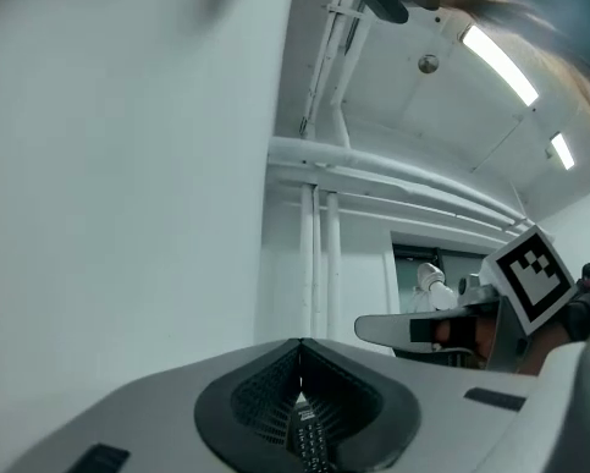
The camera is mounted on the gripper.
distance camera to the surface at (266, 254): 134.8 cm
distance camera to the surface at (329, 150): 108.7 cm
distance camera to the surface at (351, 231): 151.6 cm
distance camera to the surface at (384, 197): 138.3 cm
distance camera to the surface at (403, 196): 136.9 cm
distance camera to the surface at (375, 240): 152.7 cm
